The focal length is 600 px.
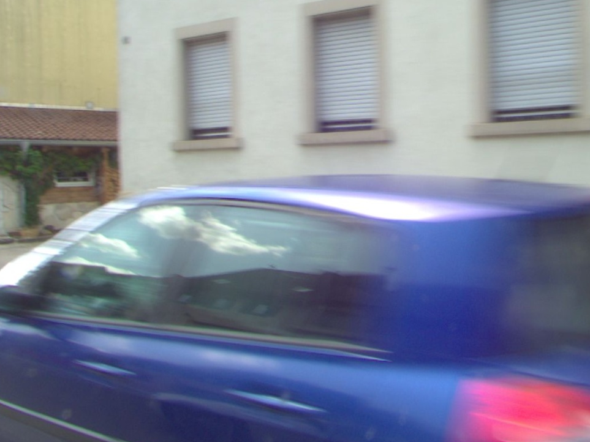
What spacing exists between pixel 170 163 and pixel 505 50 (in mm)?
5638

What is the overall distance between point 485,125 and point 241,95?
3832mm

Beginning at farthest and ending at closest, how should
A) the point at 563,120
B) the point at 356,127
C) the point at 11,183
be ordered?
the point at 11,183 → the point at 356,127 → the point at 563,120

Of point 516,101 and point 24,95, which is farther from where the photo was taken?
point 24,95

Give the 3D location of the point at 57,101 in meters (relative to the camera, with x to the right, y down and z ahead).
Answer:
(-7.26, -3.59, 19.63)

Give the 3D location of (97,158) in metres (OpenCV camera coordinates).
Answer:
(-4.73, -1.49, 15.33)

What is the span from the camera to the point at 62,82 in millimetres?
19638

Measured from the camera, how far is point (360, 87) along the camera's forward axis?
7.88 m

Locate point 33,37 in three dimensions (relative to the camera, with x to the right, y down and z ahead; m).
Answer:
(-7.82, -5.39, 19.14)

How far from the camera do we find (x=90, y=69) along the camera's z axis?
20.0 meters

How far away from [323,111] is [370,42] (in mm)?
1121

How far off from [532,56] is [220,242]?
5456 millimetres

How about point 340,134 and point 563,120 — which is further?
point 340,134

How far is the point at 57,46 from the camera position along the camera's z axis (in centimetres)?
1949

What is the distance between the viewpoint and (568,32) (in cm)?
619

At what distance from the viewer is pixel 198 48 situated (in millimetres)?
9676

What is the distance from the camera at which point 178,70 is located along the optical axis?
381 inches

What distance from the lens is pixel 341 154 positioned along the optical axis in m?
7.94

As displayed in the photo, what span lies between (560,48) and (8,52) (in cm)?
1721

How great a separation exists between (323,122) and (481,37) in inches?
99.6

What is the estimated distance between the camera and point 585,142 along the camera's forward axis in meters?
6.04

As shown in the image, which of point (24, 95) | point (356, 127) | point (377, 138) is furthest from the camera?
point (24, 95)
